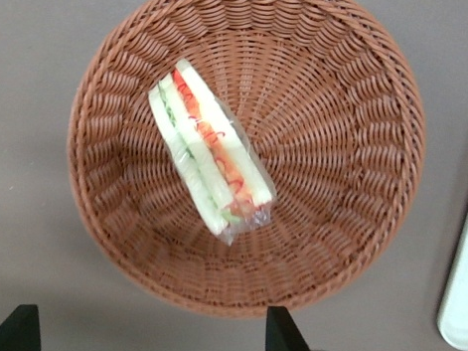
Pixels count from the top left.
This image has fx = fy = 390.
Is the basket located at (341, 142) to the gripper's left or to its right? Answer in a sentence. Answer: Horizontally, the basket located at (341, 142) is offset from the gripper to the right.
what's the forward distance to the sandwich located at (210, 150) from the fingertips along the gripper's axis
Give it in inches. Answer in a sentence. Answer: For the fingertips to be even with the sandwich located at (210, 150), the arm must advance 4.7 in.
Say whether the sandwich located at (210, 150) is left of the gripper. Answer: no
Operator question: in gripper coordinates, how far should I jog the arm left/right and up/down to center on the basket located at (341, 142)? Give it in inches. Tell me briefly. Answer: Move the gripper 6.2 in right and 2.4 in up.
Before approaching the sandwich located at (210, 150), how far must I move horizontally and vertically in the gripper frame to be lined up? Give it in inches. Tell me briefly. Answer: Move 1.2 in right and 2.4 in up.
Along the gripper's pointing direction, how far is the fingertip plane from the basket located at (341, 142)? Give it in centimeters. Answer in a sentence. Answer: To be level with the basket located at (341, 142), the gripper must still advance 20.1 cm.
